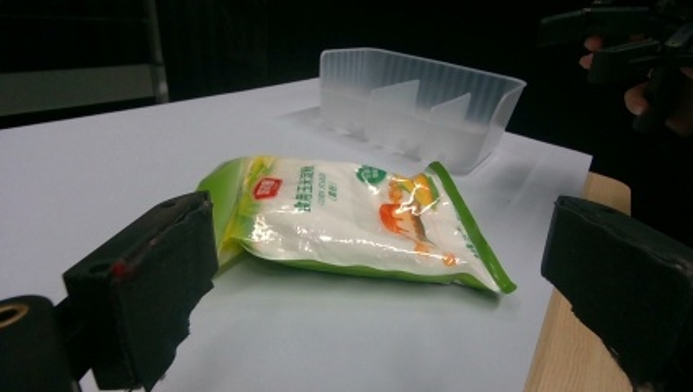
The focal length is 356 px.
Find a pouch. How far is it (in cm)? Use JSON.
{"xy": [351, 221], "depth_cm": 24.5}
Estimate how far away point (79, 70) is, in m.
1.488
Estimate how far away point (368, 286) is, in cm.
23.2
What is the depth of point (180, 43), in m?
2.027
